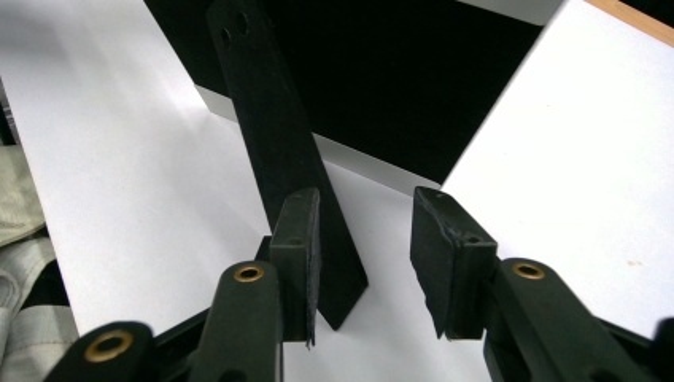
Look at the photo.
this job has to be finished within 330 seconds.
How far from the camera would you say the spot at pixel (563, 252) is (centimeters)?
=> 19.4
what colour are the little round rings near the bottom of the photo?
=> gold or brass
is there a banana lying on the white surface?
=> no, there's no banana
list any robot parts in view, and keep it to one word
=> gripper
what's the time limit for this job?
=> 330 seconds
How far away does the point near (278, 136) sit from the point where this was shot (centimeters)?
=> 12.8
